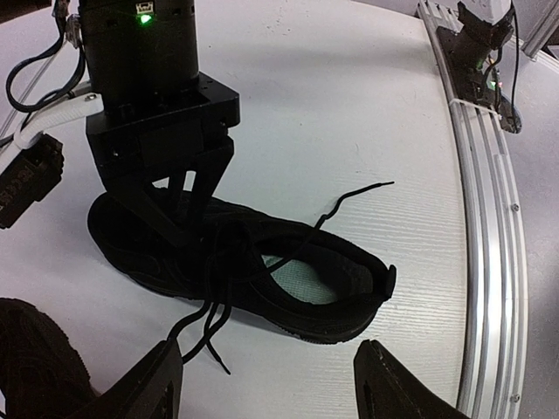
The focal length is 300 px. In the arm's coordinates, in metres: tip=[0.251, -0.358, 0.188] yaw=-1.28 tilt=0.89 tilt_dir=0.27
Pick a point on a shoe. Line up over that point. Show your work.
Shoe: pixel (239, 277)
Going straight down, the gripper lands at: (268, 343)
Offset right in the picture ≈ -0.020 m
Offset up in the picture ≈ 0.046 m
Picture right, in the arm's axes = (cos(yaw), sin(yaw)) = (cos(-1.28), sin(-1.28)) = (0.287, -0.958)
Picture up, in the arm's axes = (-sin(yaw), cos(yaw)) = (0.958, 0.287)
Move = offset right * picture right + offset up * picture up = -0.020 * (0.287, -0.958) + 0.046 * (0.958, 0.287) = (0.038, 0.032) m
New position = tip + move = (0.251, -0.358) + (0.038, 0.032) = (0.289, -0.326) m
Length of the move = sqrt(0.038^2 + 0.032^2) = 0.050 m
Already lined up (within 0.02 m)? 0.050 >= 0.02, so no
